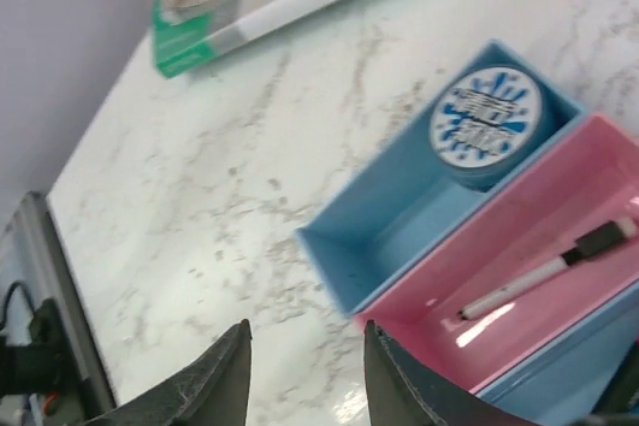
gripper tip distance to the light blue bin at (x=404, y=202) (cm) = 22
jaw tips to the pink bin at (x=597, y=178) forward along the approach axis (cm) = 14
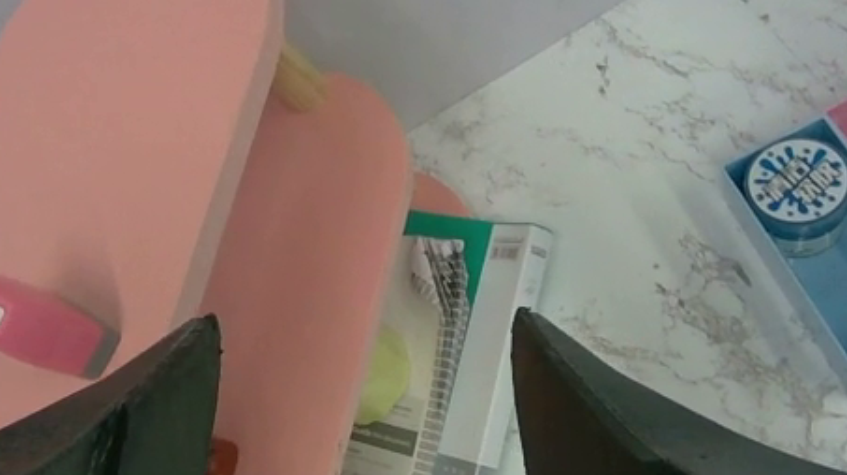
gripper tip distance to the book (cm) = 42
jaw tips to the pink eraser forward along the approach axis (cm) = 6
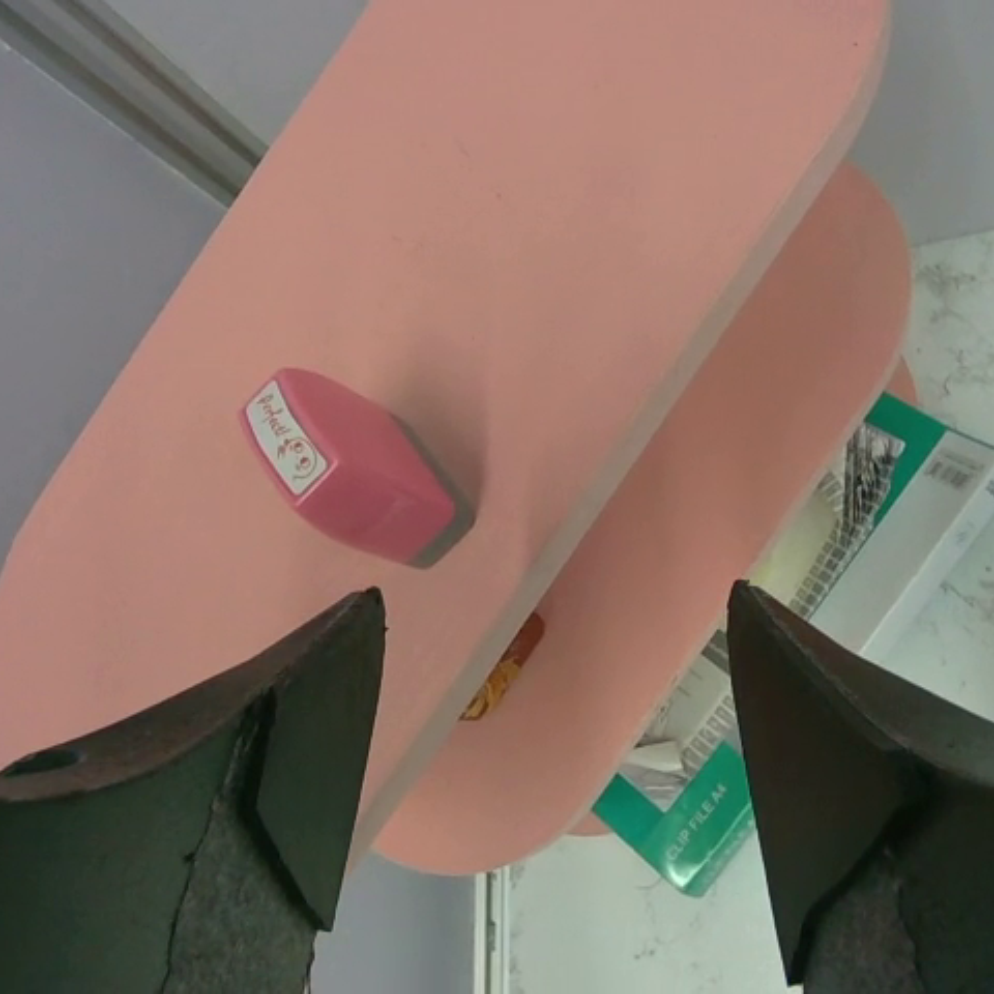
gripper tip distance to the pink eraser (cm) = 6
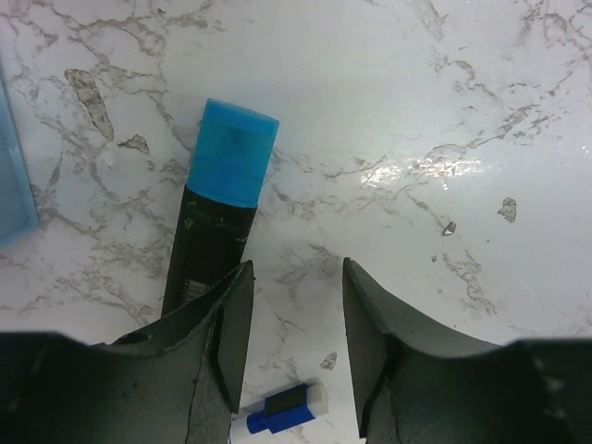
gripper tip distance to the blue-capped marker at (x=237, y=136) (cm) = 6
